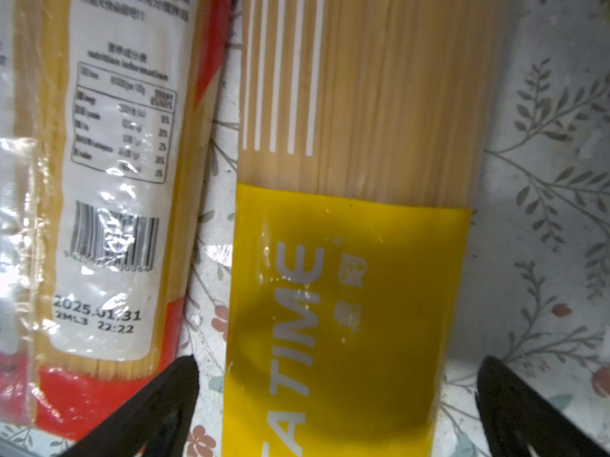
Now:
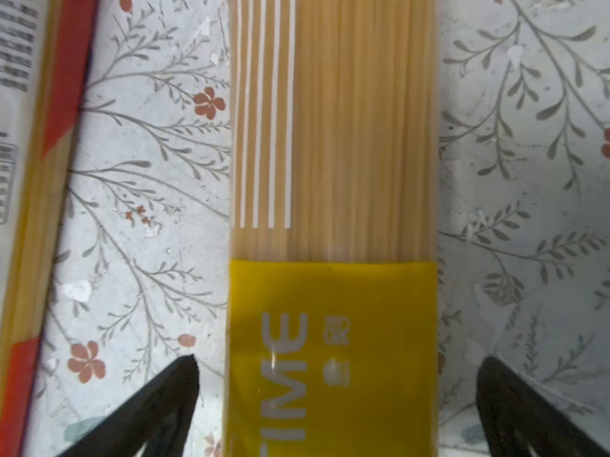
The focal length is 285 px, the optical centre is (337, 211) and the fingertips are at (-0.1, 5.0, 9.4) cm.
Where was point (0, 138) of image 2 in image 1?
[161, 82]
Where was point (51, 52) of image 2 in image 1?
out of view
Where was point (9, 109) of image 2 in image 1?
[171, 43]
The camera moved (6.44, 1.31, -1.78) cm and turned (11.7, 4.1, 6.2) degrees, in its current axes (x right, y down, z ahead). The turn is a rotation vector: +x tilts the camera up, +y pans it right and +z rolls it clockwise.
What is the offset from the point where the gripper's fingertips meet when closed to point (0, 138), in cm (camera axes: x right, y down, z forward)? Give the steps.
Same point in image 1: (161, 82)
Lens distortion: small
Corrected for the turn = (161, 82) rotated by (-11.7, -4.1, -6.2) degrees = (134, 163)
Shift in x = 134 - 0 = 134 px
Pixels from centre = 134 - 337 = -203 px
Depth = (focal length * move right - pixels from centre * move ahead) / shift = (285 * 6.44 - (-203) * (-1.78)) / 134 = (1835.4 - 361.34) / 134 = 1474.06 / 134 = 11.0 cm
Right of the camera: about -13.1 cm
Down from the camera: about -2.6 cm
From the fingertips = (right, down, depth) - fingertips = (-13.1, -2.6, 11.0) - (-0.1, 5.0, 9.4) = (-13.0, -7.6, 1.6) cm
Between the fingers? no
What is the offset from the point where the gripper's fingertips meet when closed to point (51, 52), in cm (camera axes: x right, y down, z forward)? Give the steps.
Same point in image 1: out of view, so can't triangulate
Depth by eye: about 11.8 cm
Right of the camera: about -11.9 cm
Down from the camera: about -6.2 cm
From the fingertips = (right, down, depth) - fingertips = (-11.9, -6.2, 11.8) - (-0.1, 5.0, 9.4) = (-11.8, -11.2, 2.4) cm
Between the fingers? no
